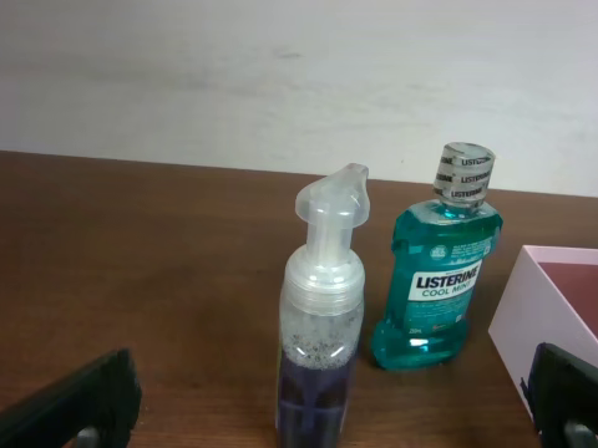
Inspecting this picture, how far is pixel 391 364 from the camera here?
11.76 inches

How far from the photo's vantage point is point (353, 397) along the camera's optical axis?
0.285m

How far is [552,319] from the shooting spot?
0.253m

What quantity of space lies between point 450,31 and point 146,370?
1.706 feet

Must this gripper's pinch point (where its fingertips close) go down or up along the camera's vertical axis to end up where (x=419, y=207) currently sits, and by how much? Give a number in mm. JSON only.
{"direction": "up", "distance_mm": 45}

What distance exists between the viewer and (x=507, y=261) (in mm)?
442

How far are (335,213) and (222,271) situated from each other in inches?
9.86

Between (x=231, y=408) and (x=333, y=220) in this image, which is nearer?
(x=333, y=220)

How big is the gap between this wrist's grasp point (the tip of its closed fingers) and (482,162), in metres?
0.176

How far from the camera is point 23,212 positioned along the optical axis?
488 mm

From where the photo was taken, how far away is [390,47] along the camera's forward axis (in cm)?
53.0

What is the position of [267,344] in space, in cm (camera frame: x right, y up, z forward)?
(-2.5, -9.7, 32.9)

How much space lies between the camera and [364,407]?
278 millimetres

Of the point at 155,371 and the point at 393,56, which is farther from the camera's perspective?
the point at 393,56

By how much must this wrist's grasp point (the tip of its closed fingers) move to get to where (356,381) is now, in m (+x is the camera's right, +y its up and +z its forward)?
(0.035, -0.084, 0.203)

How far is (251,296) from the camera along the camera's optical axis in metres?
0.378

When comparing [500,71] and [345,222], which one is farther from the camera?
[500,71]

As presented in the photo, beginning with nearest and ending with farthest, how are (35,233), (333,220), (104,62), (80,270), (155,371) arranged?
(333,220), (155,371), (80,270), (35,233), (104,62)

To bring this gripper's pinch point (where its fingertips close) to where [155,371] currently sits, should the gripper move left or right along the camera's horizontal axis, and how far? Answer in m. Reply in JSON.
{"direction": "left", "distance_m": 0.112}

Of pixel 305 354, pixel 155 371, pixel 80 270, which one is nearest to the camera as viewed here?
pixel 305 354

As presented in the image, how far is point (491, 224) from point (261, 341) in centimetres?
19.8

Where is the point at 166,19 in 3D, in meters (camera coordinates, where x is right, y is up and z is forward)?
(-0.168, 0.262, 0.534)

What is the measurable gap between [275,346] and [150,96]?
1.381 feet

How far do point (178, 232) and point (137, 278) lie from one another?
0.088 m

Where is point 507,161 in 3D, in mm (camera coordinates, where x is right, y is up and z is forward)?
(323, 97, 595)

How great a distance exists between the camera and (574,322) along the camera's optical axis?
0.753 ft

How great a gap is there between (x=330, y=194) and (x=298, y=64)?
1.365 feet
